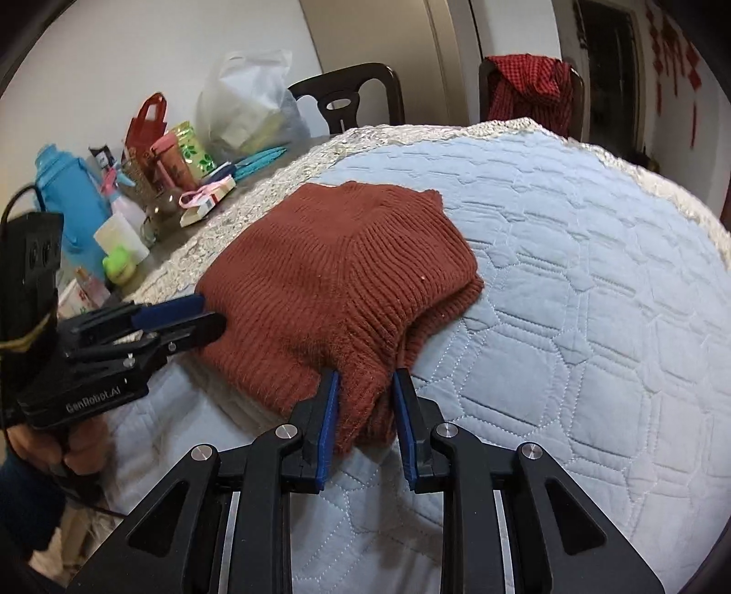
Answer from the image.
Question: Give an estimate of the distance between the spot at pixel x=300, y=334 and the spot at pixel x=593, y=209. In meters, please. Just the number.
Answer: 0.289

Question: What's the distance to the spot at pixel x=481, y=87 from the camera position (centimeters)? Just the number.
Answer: 70.8

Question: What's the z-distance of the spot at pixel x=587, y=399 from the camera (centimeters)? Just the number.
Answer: 10.4

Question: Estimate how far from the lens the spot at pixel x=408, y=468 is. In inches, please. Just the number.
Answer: 2.7

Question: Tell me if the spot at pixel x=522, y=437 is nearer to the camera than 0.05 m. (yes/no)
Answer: no

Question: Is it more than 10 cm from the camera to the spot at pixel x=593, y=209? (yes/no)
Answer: yes

